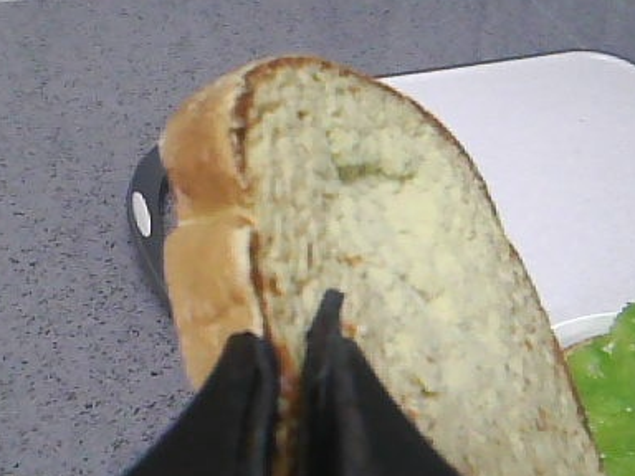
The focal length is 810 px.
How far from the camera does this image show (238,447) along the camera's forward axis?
0.087 m

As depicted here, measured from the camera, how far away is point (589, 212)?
460 millimetres

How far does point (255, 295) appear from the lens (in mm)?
125

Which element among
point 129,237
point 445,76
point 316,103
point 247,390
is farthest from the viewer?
point 445,76

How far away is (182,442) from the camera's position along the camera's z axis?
8.9 centimetres

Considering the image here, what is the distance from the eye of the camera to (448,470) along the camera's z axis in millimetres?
87

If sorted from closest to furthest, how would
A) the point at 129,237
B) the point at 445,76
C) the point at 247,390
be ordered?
the point at 247,390, the point at 129,237, the point at 445,76

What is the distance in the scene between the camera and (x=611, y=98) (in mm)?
545

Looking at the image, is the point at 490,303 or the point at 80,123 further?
the point at 80,123

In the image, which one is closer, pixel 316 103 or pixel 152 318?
pixel 316 103

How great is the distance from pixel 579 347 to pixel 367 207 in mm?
234

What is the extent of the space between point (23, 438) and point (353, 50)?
36.4cm

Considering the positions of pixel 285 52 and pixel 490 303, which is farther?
pixel 285 52

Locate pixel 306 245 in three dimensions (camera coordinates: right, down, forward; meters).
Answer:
(-0.002, 0.001, 0.140)

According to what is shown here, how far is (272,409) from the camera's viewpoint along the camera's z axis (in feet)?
0.354

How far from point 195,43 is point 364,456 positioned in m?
0.543

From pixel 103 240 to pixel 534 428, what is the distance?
31.4 centimetres

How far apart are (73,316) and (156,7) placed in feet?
1.054

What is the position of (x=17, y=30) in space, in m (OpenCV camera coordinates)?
(-0.224, -0.155, 0.598)

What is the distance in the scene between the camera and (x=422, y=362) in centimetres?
15.2

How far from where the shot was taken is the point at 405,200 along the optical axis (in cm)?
16.9

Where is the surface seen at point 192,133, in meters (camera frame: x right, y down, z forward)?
(-0.022, -0.018, 0.139)
